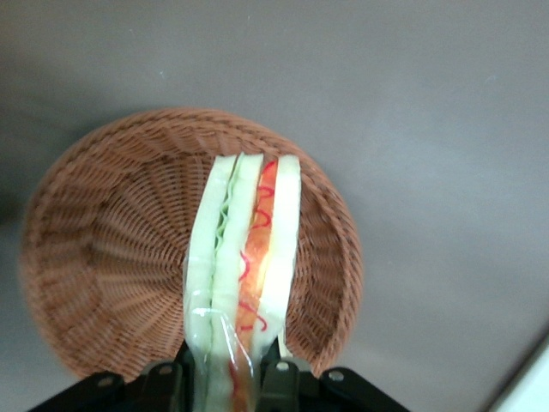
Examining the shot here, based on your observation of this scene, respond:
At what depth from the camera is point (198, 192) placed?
0.992ft

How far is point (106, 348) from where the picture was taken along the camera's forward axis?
32.2cm

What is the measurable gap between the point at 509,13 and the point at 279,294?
0.330m

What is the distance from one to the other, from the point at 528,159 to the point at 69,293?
0.455 meters

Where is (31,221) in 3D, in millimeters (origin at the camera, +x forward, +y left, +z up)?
(271, 201, -10)

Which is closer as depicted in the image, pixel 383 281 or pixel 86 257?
pixel 86 257

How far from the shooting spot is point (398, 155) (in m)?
0.316

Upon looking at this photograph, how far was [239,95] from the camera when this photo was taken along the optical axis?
0.989 ft

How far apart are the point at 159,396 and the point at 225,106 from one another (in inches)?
10.08

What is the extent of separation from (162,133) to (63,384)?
309 millimetres

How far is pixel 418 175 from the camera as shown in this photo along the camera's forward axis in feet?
1.053

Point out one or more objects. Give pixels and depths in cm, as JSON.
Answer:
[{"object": "sandwich", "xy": [244, 275], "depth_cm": 12.9}, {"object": "basket", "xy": [111, 257], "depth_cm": 31.9}]

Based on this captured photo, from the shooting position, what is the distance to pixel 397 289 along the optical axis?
348 mm

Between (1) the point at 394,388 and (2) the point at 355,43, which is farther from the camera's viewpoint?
(1) the point at 394,388

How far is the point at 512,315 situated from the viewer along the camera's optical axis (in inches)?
14.05

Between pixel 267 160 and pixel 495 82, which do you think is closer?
pixel 267 160

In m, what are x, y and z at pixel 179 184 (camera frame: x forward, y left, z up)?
(0.302, 0.088, 0.023)

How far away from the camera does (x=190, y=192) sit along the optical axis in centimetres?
30.3
